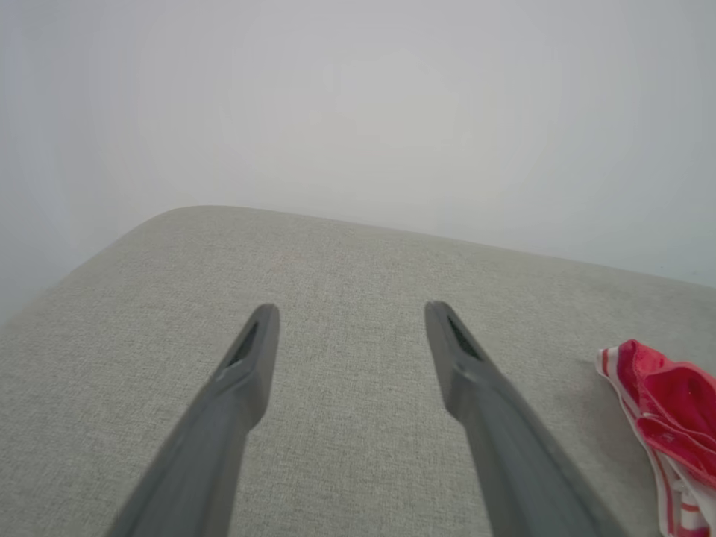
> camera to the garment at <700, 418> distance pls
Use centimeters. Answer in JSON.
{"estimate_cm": 19.9}
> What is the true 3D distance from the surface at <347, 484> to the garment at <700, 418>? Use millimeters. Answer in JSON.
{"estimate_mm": 200}
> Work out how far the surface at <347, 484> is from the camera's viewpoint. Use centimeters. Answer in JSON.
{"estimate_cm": 20.6}
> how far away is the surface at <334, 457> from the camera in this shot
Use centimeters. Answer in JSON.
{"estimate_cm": 21.6}
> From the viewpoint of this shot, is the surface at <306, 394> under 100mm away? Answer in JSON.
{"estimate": false}
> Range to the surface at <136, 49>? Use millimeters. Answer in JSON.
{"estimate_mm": 564}
